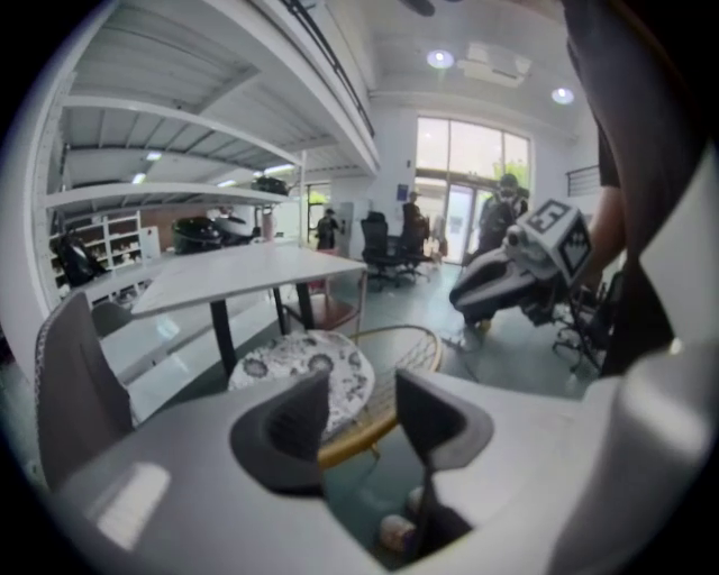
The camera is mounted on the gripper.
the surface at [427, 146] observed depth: 128.9 in
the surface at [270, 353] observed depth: 21.1 in
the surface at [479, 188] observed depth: 128.9 in
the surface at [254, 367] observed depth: 18.0 in
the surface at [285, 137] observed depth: 87.9 in
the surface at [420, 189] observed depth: 145.1 in
